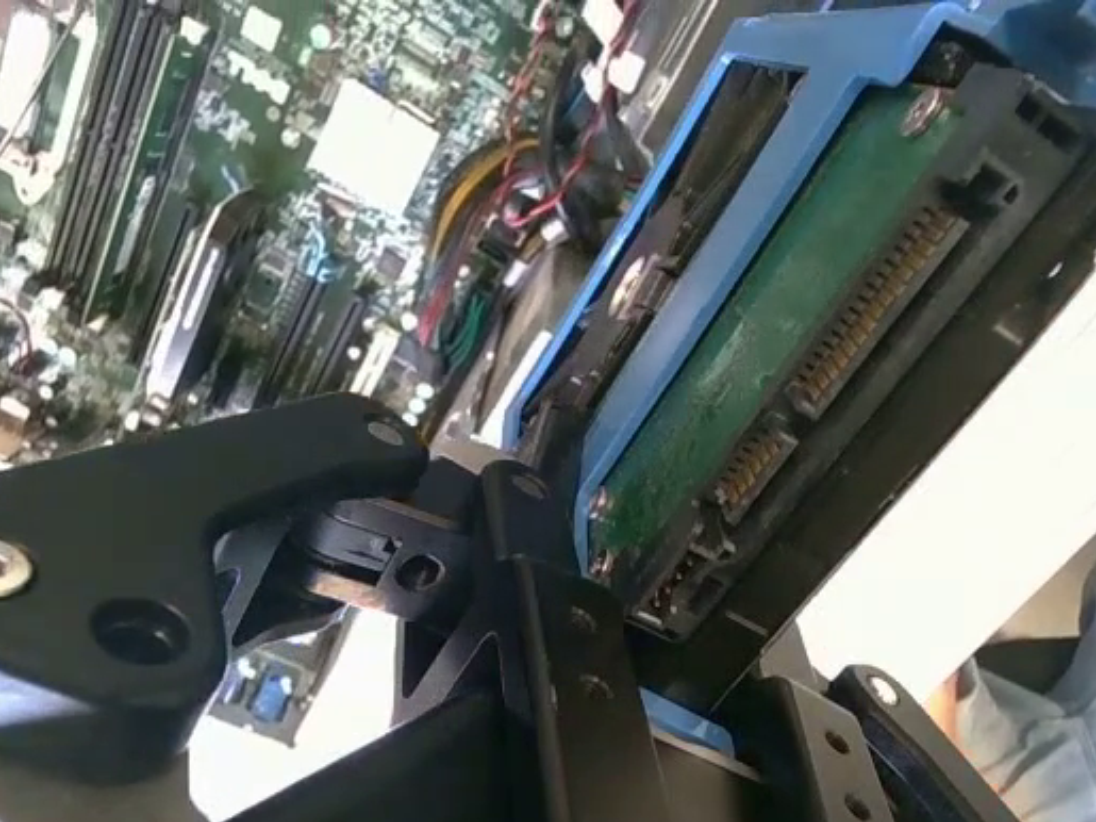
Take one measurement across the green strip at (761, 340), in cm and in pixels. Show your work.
Real size ≈ 6.0 cm
Edge pixels: (619, 553), (900, 134)
Apparent size = √((900 − 619)² + (553 − 134)²) = 505 px
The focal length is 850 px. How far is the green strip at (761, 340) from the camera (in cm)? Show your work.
Depth = focal length × real size / apparent size = 850 × 6.0 / 505 = 10.1 cm
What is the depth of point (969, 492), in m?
0.497
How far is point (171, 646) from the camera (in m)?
0.070
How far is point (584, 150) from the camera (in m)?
0.326
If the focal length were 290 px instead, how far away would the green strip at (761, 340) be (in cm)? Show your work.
Depth = focal length × real size / apparent size = 290 × 6.0 / 505 = 3.4 cm
